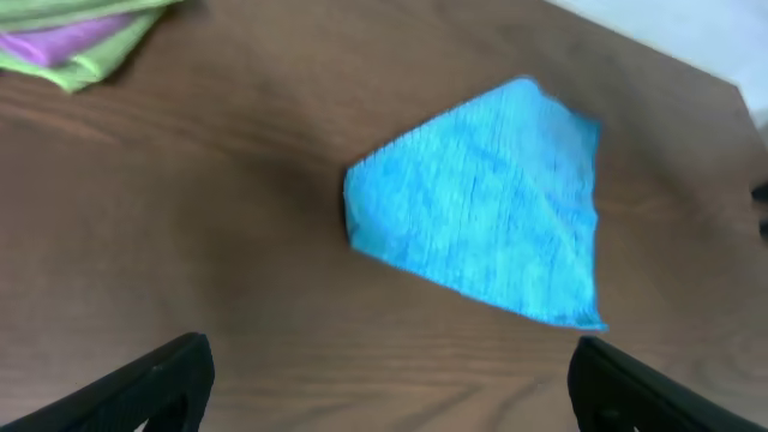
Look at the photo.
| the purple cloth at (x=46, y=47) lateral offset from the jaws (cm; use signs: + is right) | -20.2 |
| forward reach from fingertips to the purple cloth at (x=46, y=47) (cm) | 17.8 |
